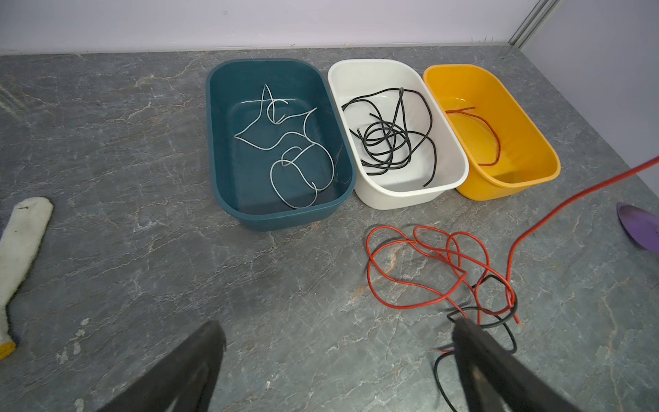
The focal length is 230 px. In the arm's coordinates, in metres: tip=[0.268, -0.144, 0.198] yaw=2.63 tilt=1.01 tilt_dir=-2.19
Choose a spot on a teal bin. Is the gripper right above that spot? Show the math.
Teal bin: at (243, 192)
Spot straight below the gripper: (302, 345)
Gap right in the picture: about -0.088 m
Gap up in the picture: about 0.167 m
Picture right, in the arm's axes = (cos(yaw), sin(yaw)) = (cos(2.63), sin(2.63)) = (-0.872, 0.490)
Picture up, in the arm's axes = (-sin(yaw), cos(yaw)) = (-0.490, -0.872)
Move = gap right * picture right + gap up * picture up = -0.088 * (-0.872, 0.490) + 0.167 * (-0.490, -0.872) = (-0.005, -0.189) m
Target = tip + move = (0.268, -0.144) + (-0.005, -0.189) = (0.263, -0.333) m
Distance to move = sqrt((-0.005)^2 + (-0.189)^2) = 0.189 m
Lined up (within 0.02 m)? 0.189 >= 0.02, so no
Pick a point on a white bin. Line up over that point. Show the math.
White bin: at (362, 83)
Spot straight below the gripper: (302, 345)
Gap right in the picture: about 0.083 m
Gap up in the picture: about 0.381 m
Picture right, in the arm's axes = (cos(yaw), sin(yaw)) = (cos(2.63), sin(2.63)) = (-0.872, 0.490)
Picture up, in the arm's axes = (-sin(yaw), cos(yaw)) = (-0.490, -0.872)
Move = gap right * picture right + gap up * picture up = 0.083 * (-0.872, 0.490) + 0.381 * (-0.490, -0.872) = (-0.259, -0.292) m
Target = tip + move = (0.268, -0.144) + (-0.259, -0.292) = (0.009, -0.436) m
Distance to move = sqrt((-0.259)^2 + (-0.292)^2) = 0.390 m
Lined up before moving (within 0.02 m)? 0.390 >= 0.02, so no
